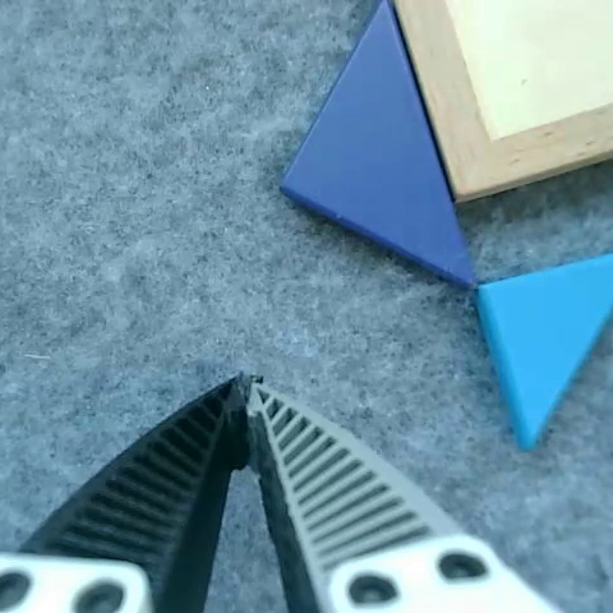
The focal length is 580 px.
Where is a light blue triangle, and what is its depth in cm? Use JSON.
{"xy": [548, 326], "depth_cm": 11.4}
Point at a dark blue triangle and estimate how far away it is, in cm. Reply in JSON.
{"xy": [382, 167], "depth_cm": 12.2}
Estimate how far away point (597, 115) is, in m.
0.114
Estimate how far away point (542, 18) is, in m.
0.123
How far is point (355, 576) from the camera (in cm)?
7.0
